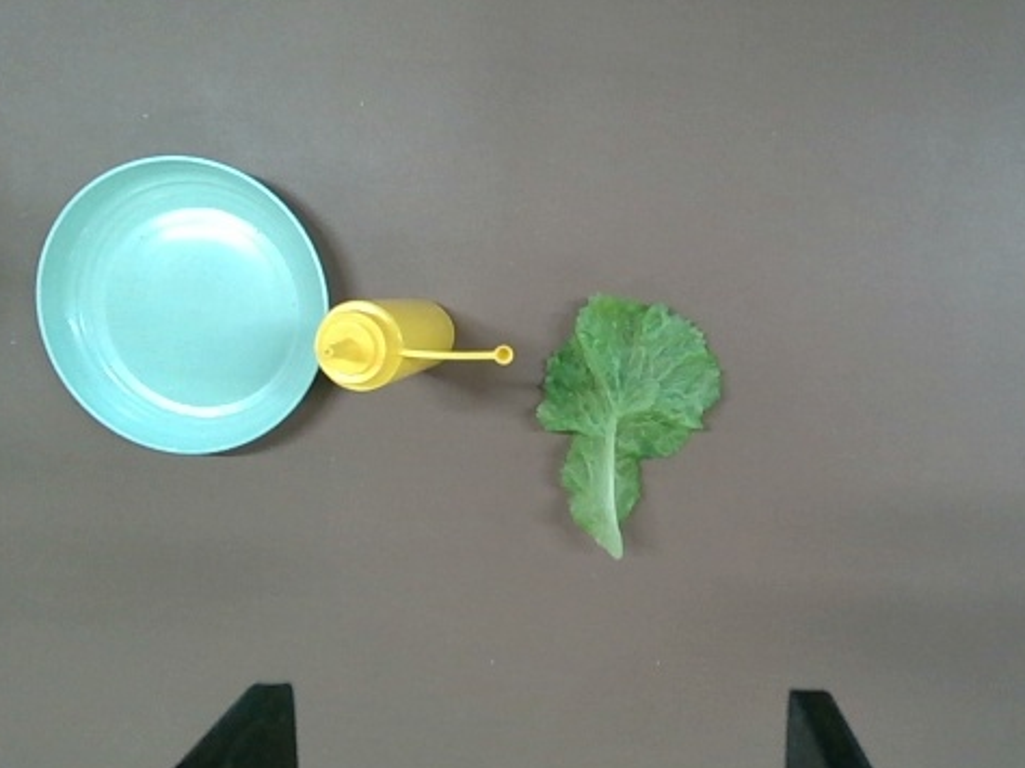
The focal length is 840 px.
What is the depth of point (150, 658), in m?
0.62
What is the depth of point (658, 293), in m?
0.57
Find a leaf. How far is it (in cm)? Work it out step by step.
Pixel: (630, 384)
Edge pixels: (565, 488), (676, 315)
Apparent size = sqrt((676 - 565)**2 + (488 - 315)**2) = 206 px
True size ~ 14.1 cm
Distance = focal length * true size / apparent size = 840 * 14.1 / 206 = 57.5 cm
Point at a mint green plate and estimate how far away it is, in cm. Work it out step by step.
Pixel: (182, 301)
Edge pixels: (155, 449), (205, 161)
Apparent size = sqrt((205 - 155)**2 + (449 - 161)**2) = 292 px
True size ~ 19.8 cm
Distance = focal length * true size / apparent size = 840 * 19.8 / 292 = 57.0 cm
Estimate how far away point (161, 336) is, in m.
0.58
